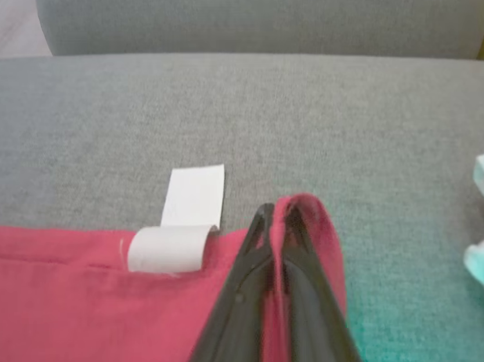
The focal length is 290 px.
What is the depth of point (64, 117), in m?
0.158
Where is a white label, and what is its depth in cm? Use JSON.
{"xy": [191, 194], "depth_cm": 12.7}
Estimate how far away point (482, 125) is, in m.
0.147
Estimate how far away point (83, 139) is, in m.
0.148
